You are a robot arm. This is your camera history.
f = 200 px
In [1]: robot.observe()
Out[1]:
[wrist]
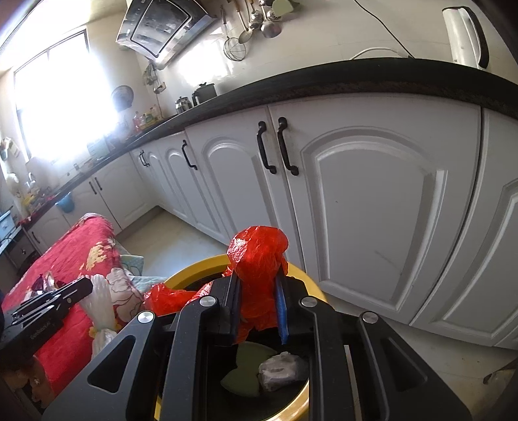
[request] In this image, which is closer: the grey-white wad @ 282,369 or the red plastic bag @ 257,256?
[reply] The red plastic bag.
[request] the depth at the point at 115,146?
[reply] Around 1702 mm.
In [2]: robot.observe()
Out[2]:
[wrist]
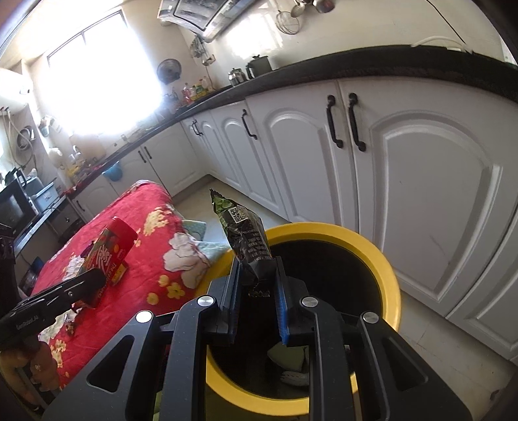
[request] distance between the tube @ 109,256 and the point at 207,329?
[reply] Around 142 mm.
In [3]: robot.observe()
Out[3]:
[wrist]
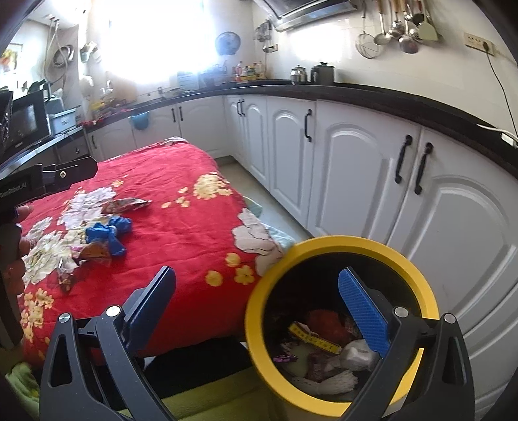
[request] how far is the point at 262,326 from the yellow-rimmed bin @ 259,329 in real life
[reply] Around 9 mm.
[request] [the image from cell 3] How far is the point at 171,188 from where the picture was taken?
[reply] Around 368 mm.
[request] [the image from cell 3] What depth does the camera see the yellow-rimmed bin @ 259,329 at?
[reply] Around 201 mm.
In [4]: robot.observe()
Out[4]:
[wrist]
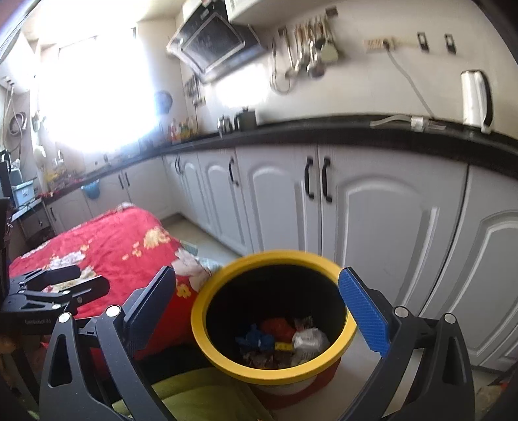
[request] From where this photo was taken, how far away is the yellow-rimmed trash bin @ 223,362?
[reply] Around 202 mm.
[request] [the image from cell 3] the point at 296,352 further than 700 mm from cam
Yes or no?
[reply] No.
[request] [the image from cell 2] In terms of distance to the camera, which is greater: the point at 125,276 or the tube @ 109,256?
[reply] The point at 125,276.
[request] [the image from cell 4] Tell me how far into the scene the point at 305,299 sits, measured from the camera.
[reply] Around 411 mm.
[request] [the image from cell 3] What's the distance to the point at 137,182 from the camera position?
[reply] Around 411 mm.
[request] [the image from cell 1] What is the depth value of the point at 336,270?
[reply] Around 520 mm.
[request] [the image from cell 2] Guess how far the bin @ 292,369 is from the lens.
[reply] Around 317 mm.
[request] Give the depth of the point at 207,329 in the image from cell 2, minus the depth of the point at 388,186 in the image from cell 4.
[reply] -330 mm.
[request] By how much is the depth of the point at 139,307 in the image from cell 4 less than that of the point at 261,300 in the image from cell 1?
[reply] 26 mm.
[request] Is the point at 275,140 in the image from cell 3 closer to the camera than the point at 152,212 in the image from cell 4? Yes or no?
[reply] Yes.
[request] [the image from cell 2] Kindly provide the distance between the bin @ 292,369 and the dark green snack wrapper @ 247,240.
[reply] Around 379 mm.
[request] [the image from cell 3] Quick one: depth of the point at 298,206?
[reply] Around 971 mm.
